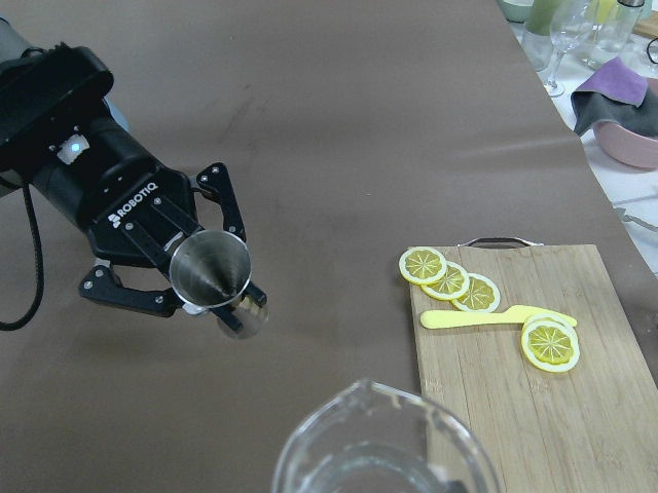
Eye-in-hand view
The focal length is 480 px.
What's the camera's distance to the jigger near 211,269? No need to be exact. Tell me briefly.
Approximately 323 millimetres.
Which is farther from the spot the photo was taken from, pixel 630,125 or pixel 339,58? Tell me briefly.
Pixel 339,58.
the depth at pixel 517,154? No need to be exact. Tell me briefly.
738 millimetres or so.
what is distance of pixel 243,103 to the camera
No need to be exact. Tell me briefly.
The camera is 850 millimetres from pixel 243,103.
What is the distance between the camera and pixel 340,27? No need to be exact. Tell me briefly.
About 1012 millimetres from the camera.
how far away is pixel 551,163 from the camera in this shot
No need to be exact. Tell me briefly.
About 722 millimetres.
